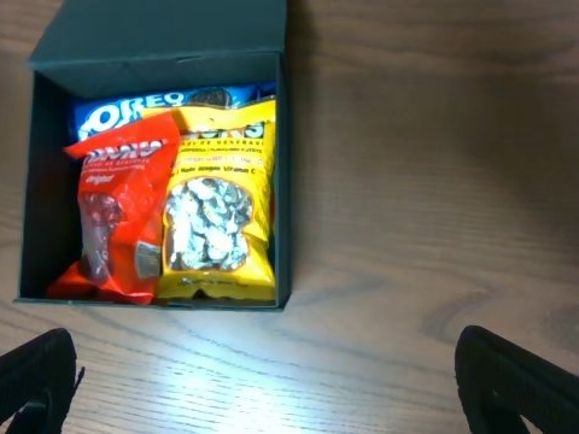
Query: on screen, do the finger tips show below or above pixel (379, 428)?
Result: Above.
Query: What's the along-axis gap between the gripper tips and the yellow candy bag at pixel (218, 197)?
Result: 0.203 m.
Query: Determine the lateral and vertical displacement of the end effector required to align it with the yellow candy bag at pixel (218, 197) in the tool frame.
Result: 0.032 m left / 0.039 m down.
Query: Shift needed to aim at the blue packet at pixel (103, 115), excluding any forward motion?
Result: 0.134 m left / 0.011 m up.
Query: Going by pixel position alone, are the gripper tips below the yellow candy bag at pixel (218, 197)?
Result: Yes.
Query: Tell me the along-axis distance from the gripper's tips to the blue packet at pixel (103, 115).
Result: 0.262 m.
